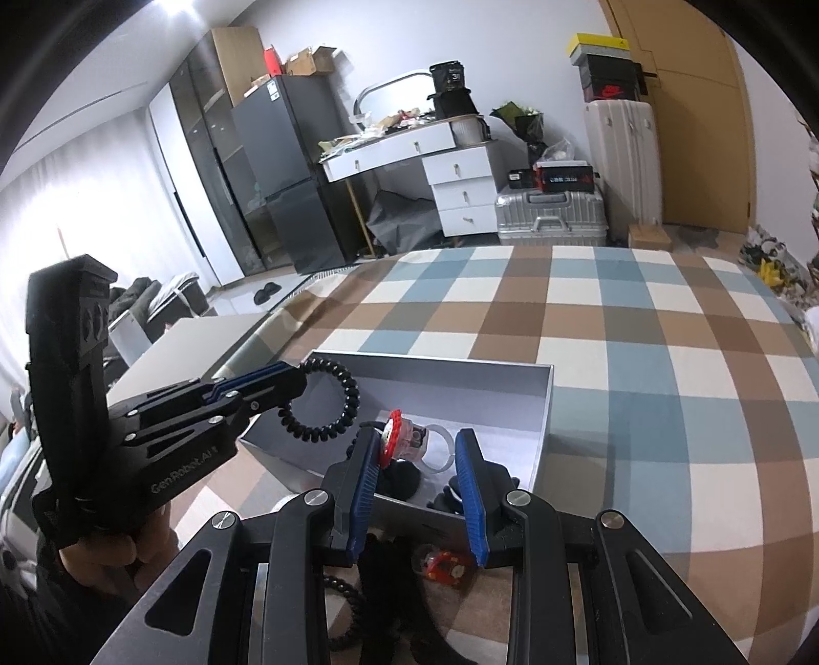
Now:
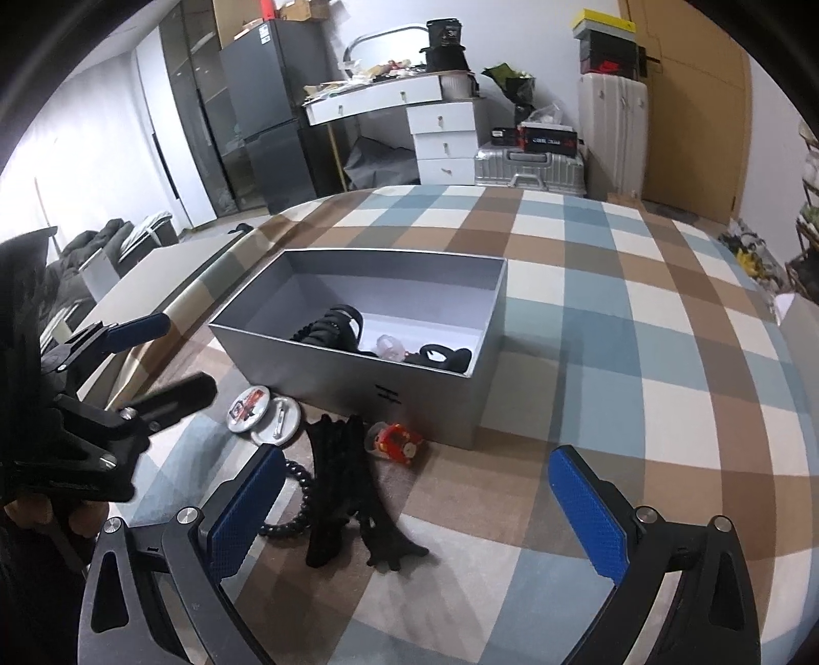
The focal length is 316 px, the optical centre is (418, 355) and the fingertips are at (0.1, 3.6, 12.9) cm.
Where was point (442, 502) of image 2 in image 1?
[491, 617]
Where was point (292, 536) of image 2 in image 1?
[340, 650]
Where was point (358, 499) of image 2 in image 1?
[407, 619]
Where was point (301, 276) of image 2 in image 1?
[334, 377]
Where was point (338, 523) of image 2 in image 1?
[389, 640]
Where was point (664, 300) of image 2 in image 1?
[707, 363]
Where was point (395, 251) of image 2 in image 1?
[434, 360]
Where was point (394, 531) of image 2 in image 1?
[445, 647]
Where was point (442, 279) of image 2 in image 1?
[486, 386]
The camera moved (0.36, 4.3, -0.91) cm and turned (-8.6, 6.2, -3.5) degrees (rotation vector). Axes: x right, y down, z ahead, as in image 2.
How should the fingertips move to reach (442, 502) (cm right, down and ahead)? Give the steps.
Same point in image 1: (491, 617)
Lens distortion: too large to triangulate
Depth by eye ≈ 15.0 cm
Right of the camera ≈ 1.2 cm
Down from the camera ≈ 7.6 cm
From the fingertips = (right, down, depth) - fingertips = (1.2, 7.6, 15.0) - (0.1, 3.6, 12.9) = (1.1, 4.0, 2.1) cm
Would closing now pinch that exact spot? no
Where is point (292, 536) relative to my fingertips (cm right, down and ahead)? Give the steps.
Same point in image 1: (340, 650)
Lens distortion: too large to triangulate
Depth by eye ≈ 14.2 cm
Right of the camera ≈ -6.9 cm
Down from the camera ≈ 9.9 cm
From the fingertips = (right, down, depth) - fingertips = (-6.9, 9.9, 14.2) - (0.1, 3.6, 12.9) = (-7.0, 6.3, 1.3) cm
Would closing now pinch that exact spot? no
